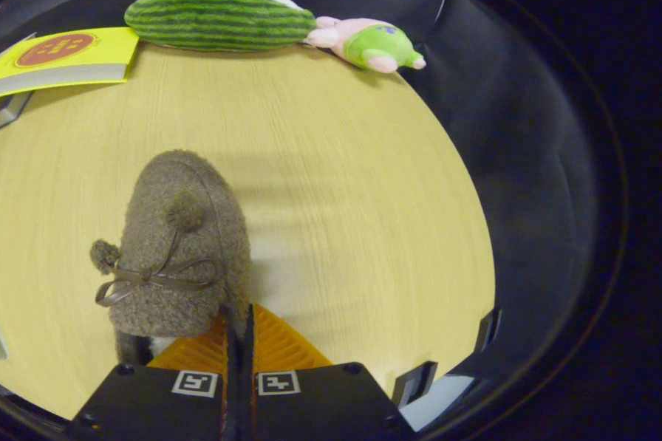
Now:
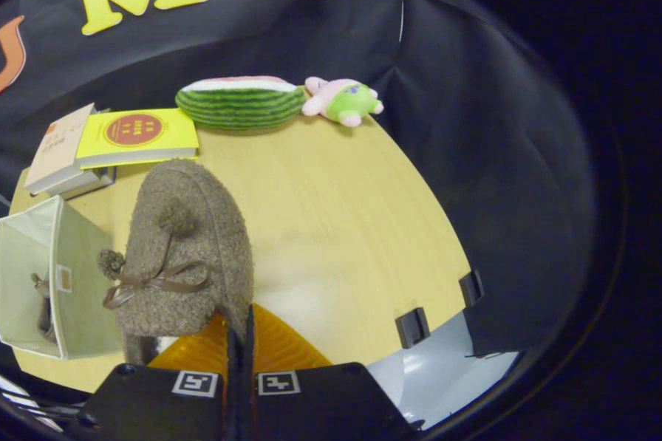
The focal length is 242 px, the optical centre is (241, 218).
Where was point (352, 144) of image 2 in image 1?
[377, 97]
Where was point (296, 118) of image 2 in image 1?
[296, 47]
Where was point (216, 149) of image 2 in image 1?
[162, 71]
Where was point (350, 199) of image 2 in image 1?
[370, 176]
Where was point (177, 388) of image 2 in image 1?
on the gripper
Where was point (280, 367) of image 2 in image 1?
on the gripper
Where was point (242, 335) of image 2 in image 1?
on the gripper
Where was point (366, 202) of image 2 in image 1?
[396, 185]
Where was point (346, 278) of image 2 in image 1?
[338, 330]
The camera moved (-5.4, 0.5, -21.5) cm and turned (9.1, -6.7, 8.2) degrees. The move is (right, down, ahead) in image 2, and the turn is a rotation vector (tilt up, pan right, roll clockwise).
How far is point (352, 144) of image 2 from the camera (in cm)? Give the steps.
Match in image 1: (377, 97)
Lens distortion: too large to triangulate
Depth by eye ≈ 49.5 cm
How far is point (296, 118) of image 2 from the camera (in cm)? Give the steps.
Match in image 1: (296, 47)
Lens distortion: too large to triangulate
Depth by eye ≈ 55.2 cm
